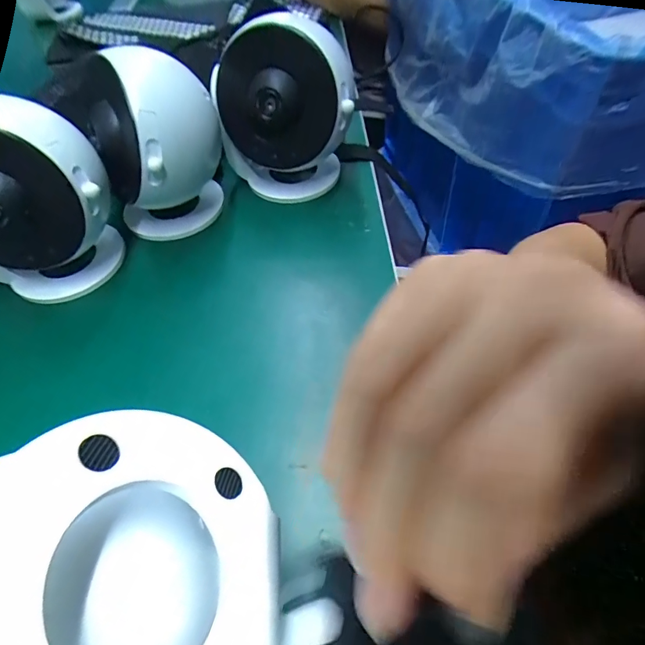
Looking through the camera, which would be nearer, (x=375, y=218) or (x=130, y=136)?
(x=130, y=136)

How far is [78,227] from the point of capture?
0.280m

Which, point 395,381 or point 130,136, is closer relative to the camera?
point 395,381

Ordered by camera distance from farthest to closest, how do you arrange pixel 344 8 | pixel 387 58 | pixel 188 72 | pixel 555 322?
pixel 344 8
pixel 387 58
pixel 188 72
pixel 555 322

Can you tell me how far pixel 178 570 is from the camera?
5.00 inches

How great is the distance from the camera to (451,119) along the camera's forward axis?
0.402 m

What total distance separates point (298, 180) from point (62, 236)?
0.631 ft

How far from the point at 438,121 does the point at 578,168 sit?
0.164 m

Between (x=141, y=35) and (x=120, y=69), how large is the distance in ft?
1.173

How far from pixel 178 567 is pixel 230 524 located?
0.067 ft

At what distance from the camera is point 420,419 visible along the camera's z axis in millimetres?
82

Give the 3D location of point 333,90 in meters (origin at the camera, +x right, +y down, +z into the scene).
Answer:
(0.008, -0.167, 0.303)

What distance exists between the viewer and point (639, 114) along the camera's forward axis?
26.5cm

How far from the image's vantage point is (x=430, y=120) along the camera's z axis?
16.81 inches

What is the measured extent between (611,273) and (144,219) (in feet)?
1.117

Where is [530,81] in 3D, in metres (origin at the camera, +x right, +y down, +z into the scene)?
(0.143, -0.166, 0.290)

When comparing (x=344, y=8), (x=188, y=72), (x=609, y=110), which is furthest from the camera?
(x=344, y=8)

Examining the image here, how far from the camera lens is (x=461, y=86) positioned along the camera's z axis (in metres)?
0.384

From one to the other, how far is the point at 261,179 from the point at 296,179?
3.2 centimetres

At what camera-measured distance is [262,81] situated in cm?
30.2

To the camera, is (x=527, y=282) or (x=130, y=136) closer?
(x=527, y=282)

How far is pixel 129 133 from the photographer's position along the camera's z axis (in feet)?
0.905

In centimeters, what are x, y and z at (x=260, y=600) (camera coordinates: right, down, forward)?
(-1.8, 7.9, 12.0)
